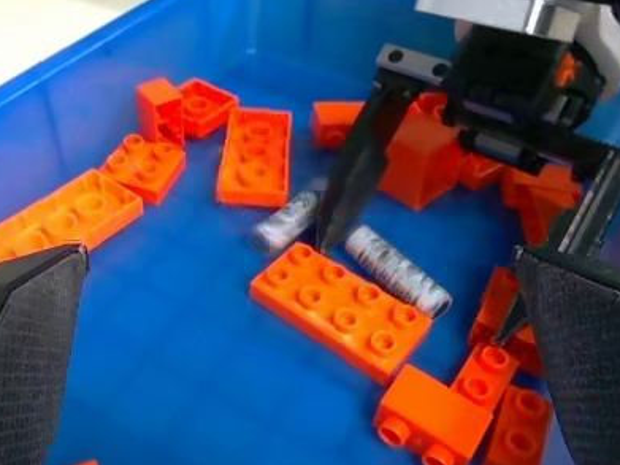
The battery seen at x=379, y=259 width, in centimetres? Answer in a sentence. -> Side to side, the width of the battery seen at x=379, y=259 is about 1.5 centimetres.
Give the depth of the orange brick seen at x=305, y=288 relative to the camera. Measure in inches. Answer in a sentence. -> From the lens, the orange brick seen at x=305, y=288 is about 8.9 inches away.
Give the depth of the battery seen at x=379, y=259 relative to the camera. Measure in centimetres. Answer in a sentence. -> Looking through the camera, the battery seen at x=379, y=259 is about 23.9 centimetres away.
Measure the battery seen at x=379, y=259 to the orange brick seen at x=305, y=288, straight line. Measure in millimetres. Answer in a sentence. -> Measured point to point, the battery seen at x=379, y=259 and the orange brick seen at x=305, y=288 are 34 millimetres apart.
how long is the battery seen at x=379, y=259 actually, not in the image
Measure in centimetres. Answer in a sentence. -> Lengthwise, the battery seen at x=379, y=259 comes in at around 4.6 centimetres.
